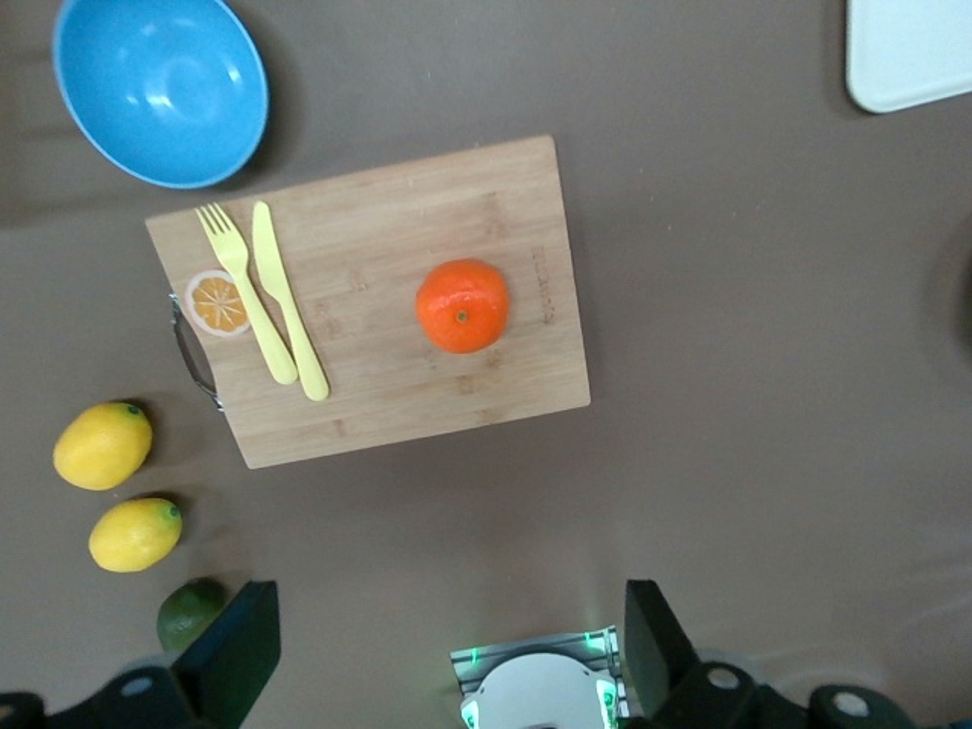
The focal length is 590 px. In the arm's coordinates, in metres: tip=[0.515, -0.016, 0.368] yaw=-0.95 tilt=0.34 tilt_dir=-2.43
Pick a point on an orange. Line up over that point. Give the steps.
Orange: at (463, 296)
Where the gripper would land: (462, 288)
Gap right in the image ~ 0.000 m
Gap up in the image ~ -0.005 m
Image right, in the arm's axes = (cos(yaw), sin(yaw)) = (cos(-0.95), sin(-0.95)) = (0.582, -0.813)
Image up, in the arm's axes = (-sin(yaw), cos(yaw)) = (0.813, 0.582)
Move = gap right * image right + gap up * image up = 0.000 * (0.582, -0.813) + (-0.005) * (0.813, 0.582) = (-0.004, -0.003) m
New position = tip + move = (0.515, -0.016) + (-0.004, -0.003) = (0.511, -0.019) m
Distance to move = sqrt((-0.004)**2 + (-0.003)**2) = 0.005 m
Lined up already (within 0.02 m)? 0.005 < 0.02, so yes
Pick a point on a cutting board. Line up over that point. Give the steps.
Cutting board: at (362, 236)
Where the gripper would land: (462, 288)
Gap right in the image ~ -0.081 m
Gap up in the image ~ 0.031 m
Image right, in the arm's axes = (cos(yaw), sin(yaw)) = (cos(-0.95), sin(-0.95)) = (0.582, -0.813)
Image up, in the arm's axes = (-sin(yaw), cos(yaw)) = (0.813, 0.582)
Move = gap right * image right + gap up * image up = -0.081 * (0.582, -0.813) + 0.031 * (0.813, 0.582) = (-0.022, 0.084) m
New position = tip + move = (0.515, -0.016) + (-0.022, 0.084) = (0.493, 0.068) m
Distance to move = sqrt((-0.022)**2 + 0.084**2) = 0.087 m
Lined up already (within 0.02 m)? 0.087 >= 0.02, so no
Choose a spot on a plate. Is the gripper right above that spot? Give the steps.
Plate: at (160, 79)
Where the gripper would land: (462, 288)
Gap right in the image ~ -0.215 m
Gap up in the image ~ 0.148 m
Image right, in the arm's axes = (cos(yaw), sin(yaw)) = (cos(-0.95), sin(-0.95)) = (0.582, -0.813)
Image up, in the arm's axes = (-sin(yaw), cos(yaw)) = (0.813, 0.582)
Move = gap right * image right + gap up * image up = -0.215 * (0.582, -0.813) + 0.148 * (0.813, 0.582) = (-0.005, 0.261) m
New position = tip + move = (0.515, -0.016) + (-0.005, 0.261) = (0.510, 0.245) m
Distance to move = sqrt((-0.005)**2 + 0.261**2) = 0.261 m
Lined up (within 0.02 m)? 0.261 >= 0.02, so no
